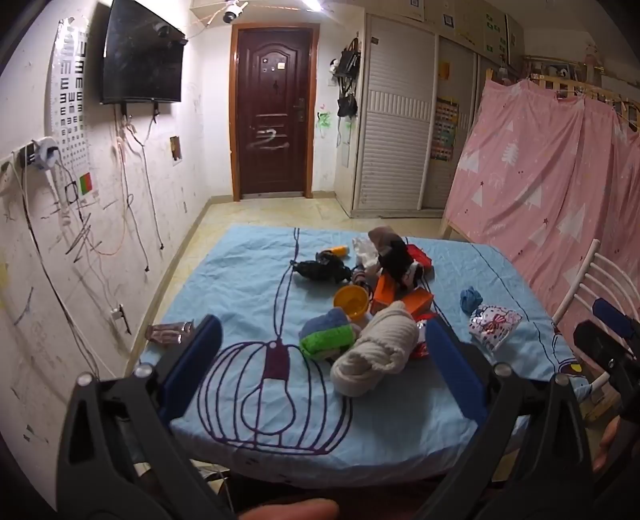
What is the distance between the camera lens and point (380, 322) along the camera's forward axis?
19.3cm

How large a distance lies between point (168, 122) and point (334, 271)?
173.0 cm

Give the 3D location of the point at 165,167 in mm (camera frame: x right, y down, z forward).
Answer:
(-1077, -585, 1347)

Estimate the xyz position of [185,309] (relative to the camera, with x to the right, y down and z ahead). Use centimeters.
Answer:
(-17.2, 7.0, 26.7)

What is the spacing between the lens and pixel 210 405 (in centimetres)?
17.0

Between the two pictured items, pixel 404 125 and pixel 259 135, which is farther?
pixel 259 135

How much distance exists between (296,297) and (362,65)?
2.118 m

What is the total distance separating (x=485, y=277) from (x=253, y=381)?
400 mm

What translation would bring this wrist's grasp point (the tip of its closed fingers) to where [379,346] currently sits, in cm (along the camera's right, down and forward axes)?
(4.1, 3.3, 3.7)

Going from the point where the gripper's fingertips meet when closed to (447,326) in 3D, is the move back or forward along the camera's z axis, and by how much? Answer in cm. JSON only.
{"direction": "back", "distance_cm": 3.8}

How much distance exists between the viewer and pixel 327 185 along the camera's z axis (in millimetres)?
2806

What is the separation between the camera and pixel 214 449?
13.8 centimetres

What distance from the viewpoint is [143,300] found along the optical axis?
3.370 ft

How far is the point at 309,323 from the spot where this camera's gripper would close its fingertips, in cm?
12.0

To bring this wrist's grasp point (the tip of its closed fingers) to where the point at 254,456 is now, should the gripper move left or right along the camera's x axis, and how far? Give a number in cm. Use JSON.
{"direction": "left", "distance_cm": 5.4}

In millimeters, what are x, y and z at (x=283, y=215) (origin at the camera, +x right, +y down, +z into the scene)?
(-398, -370, 2372)

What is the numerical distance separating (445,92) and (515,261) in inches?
70.67

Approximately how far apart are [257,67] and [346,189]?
1640 mm

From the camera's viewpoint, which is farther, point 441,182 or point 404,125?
point 441,182

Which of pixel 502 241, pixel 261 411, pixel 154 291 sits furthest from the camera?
pixel 502 241

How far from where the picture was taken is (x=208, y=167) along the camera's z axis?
2.385 meters

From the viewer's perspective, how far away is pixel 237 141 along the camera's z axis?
7.727ft

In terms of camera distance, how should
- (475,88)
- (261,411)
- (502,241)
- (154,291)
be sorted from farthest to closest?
(475,88)
(502,241)
(154,291)
(261,411)

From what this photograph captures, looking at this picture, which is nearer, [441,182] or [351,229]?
[351,229]

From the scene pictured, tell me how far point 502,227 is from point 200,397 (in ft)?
5.893

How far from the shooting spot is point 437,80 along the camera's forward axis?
1.756 metres

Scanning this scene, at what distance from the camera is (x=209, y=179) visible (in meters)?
2.460
